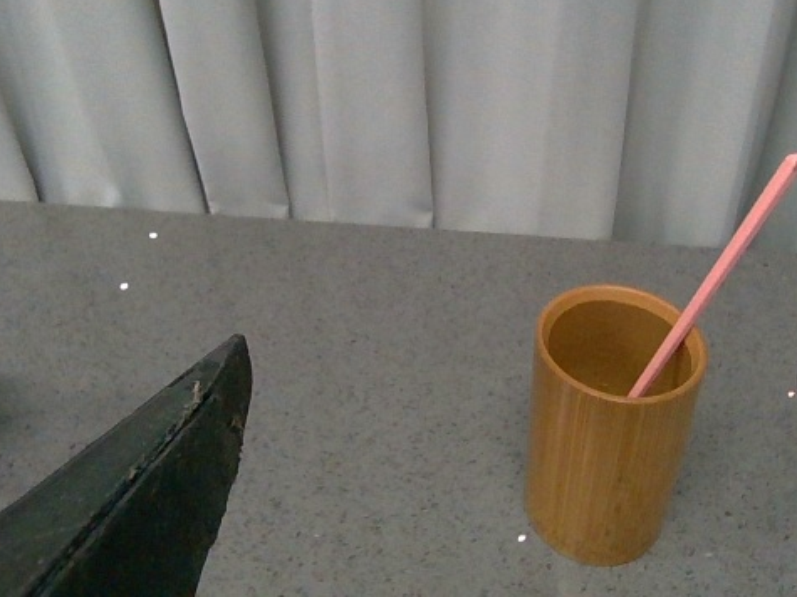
Tell me whether the hand should shift up or down, as the wrist camera sees it, to point at the cup at pixel x=603, y=450.

down

Suppose you drive the end effector forward by 2.4 inches. Would you still come up short of the cup at pixel x=603, y=450?

Yes.

sideways move needed to align with the cup at pixel x=603, y=450 in inches? Positive means right.

+2.4

